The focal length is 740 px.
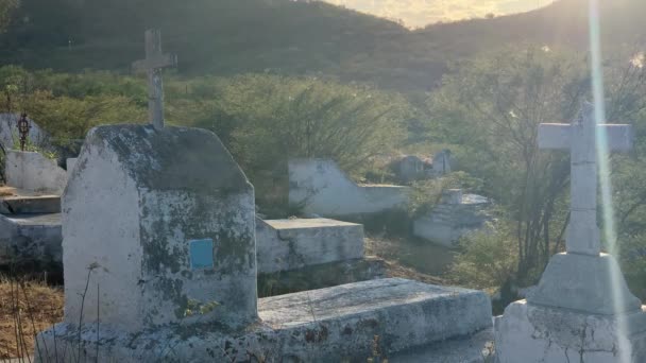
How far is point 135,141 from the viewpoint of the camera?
3477mm

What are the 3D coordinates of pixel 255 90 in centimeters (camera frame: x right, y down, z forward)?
(-149, -201, 1634)

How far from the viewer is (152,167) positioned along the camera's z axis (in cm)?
340

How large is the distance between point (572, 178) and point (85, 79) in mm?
25351

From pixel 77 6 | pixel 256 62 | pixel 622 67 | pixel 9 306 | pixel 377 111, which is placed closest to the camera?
pixel 9 306

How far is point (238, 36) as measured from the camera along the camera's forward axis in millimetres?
56312

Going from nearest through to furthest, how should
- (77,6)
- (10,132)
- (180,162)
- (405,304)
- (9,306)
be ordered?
(180,162)
(405,304)
(9,306)
(10,132)
(77,6)

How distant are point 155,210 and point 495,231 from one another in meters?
9.48

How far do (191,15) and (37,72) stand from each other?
112 feet

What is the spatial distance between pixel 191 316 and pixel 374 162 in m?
14.3

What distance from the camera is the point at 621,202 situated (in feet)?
35.1

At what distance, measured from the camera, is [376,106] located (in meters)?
16.9

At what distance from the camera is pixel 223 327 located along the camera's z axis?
11.5 ft

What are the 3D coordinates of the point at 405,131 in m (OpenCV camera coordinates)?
(2.11, -1.30, 18.95)

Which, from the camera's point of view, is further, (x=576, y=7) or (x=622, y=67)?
(x=576, y=7)

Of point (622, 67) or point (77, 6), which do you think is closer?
point (622, 67)

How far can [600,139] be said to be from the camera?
446 centimetres

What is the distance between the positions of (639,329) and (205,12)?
6157 centimetres

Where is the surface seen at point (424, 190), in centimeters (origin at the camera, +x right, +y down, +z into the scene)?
(212, 19, 1539)

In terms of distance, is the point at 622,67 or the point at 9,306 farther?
the point at 622,67

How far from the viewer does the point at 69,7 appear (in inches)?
2215

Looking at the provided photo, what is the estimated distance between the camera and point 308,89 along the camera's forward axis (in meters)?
15.5

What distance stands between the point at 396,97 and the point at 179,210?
1733 cm
